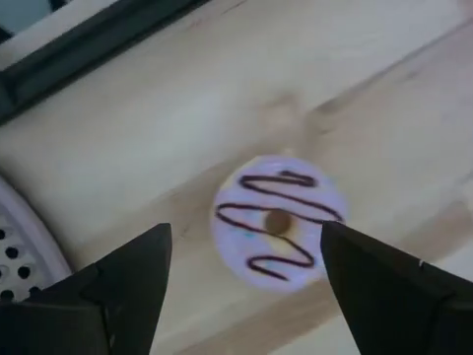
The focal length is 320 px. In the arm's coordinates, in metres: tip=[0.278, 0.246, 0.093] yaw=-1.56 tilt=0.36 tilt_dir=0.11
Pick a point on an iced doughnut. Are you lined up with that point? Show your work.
Iced doughnut: pixel (278, 230)
Where the gripper would land: (244, 215)
Error right in the picture ≈ 0.020 m
Error up in the picture ≈ -0.008 m
Picture right, in the arm's axes = (cos(yaw), sin(yaw)) = (cos(-1.56), sin(-1.56)) = (0.011, -1.000)
Picture up, in the arm's axes = (-sin(yaw), cos(yaw)) = (1.000, 0.011)
Move = error right × picture right + error up × picture up = 0.020 × (0.011, -1.000) + (-0.008) × (1.000, 0.011) = (-0.008, -0.020) m
New position = tip + move = (0.278, 0.246) + (-0.008, -0.020) = (0.270, 0.226) m
Distance to move = √((-0.008)² + (-0.020)²) = 0.022 m
Lined up (within 0.02 m)? 0.022 ≥ 0.02, so no
